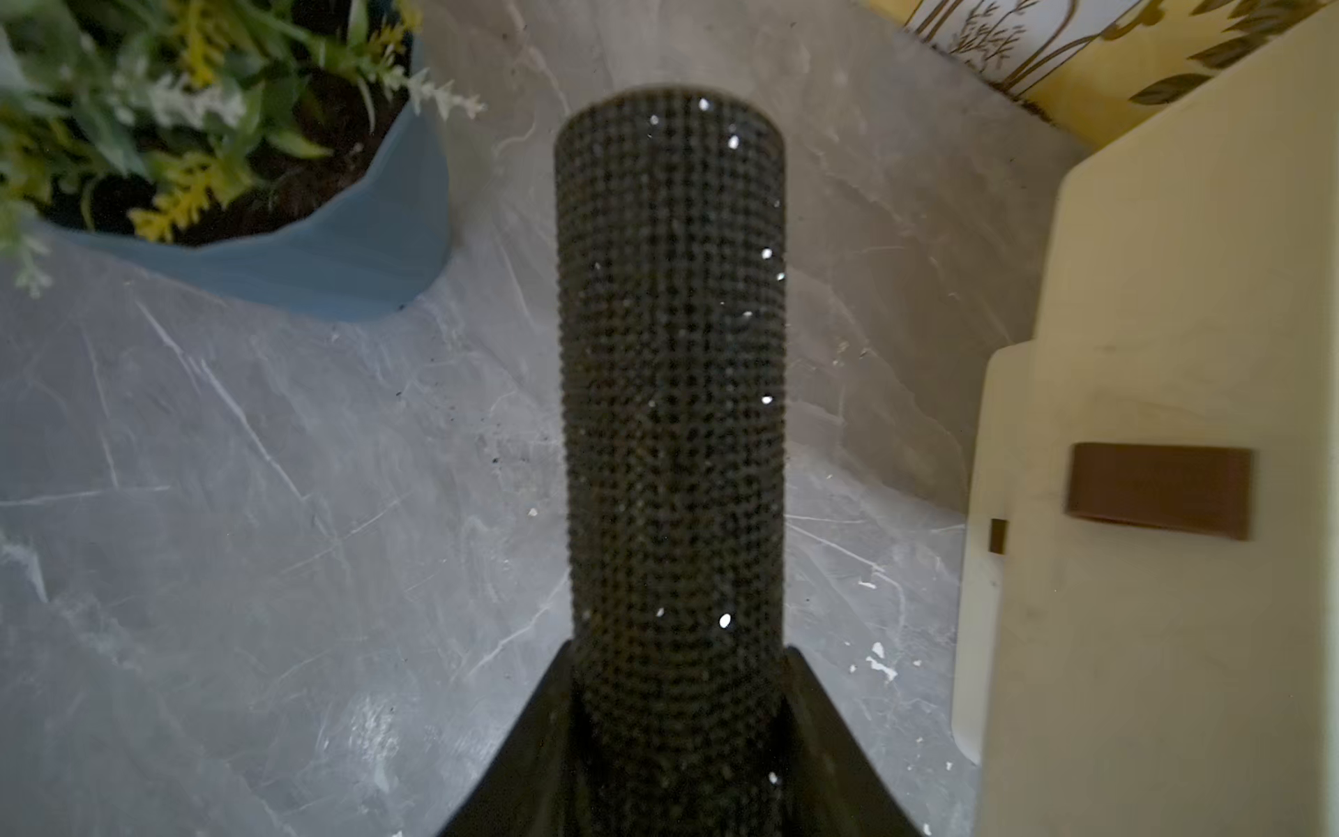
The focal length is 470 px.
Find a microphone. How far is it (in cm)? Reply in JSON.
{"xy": [670, 378], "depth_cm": 6.3}
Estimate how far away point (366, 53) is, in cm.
15.0
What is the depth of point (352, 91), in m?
0.153
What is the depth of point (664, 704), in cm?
6.4
